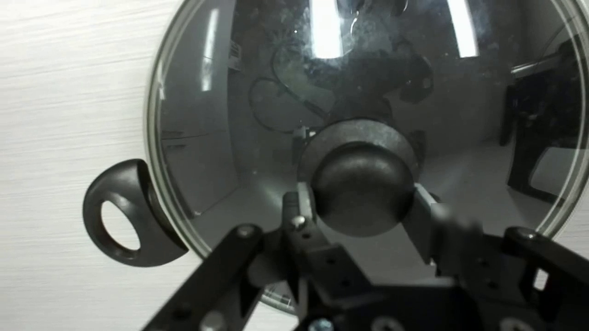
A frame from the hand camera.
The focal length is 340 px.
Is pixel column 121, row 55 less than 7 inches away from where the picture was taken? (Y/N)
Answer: N
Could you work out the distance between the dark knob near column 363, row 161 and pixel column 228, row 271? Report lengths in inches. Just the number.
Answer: 3
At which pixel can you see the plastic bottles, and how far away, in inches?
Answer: no plastic bottles visible
